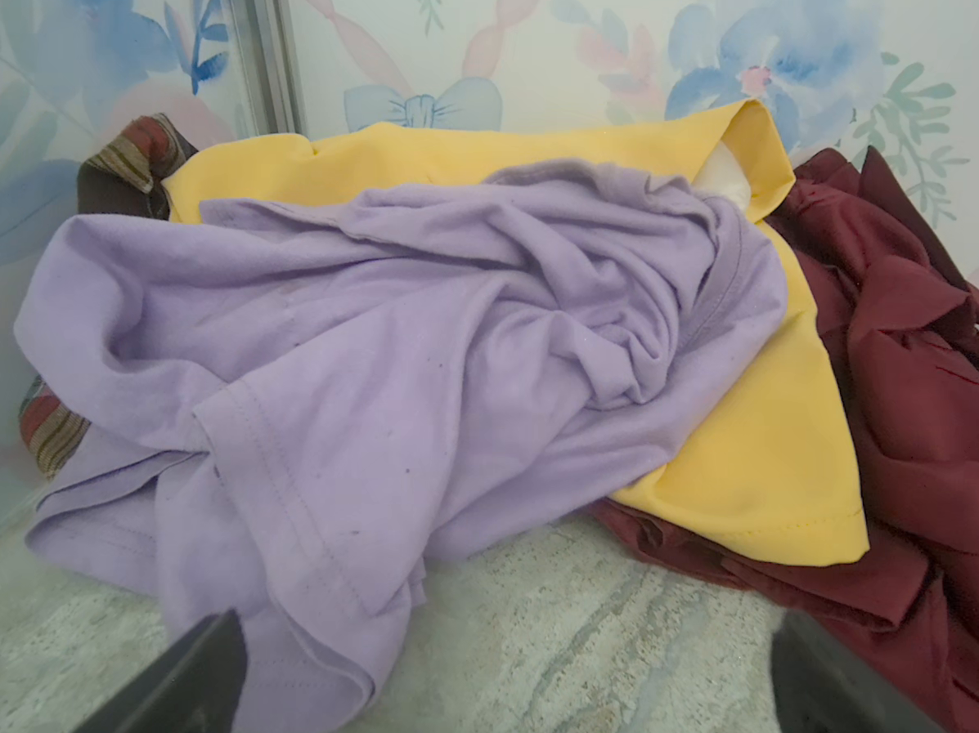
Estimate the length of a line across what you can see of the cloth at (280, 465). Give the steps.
True size: about 27.1 cm
Edge pixels: (52, 492), (703, 416)
Size in the image = sqrt((703 - 52)^2 + (492 - 416)^2) = 655 px
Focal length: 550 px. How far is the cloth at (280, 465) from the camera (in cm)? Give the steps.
Distance from the camera = focal length * true size / size in the image = 550 * 27.1 / 655 = 22.8 cm
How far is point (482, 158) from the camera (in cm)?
32.1
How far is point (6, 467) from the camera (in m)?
0.297
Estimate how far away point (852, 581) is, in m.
0.207
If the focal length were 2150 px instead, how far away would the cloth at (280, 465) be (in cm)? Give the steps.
Distance from the camera = focal length * true size / size in the image = 2150 * 27.1 / 655 = 89.0 cm
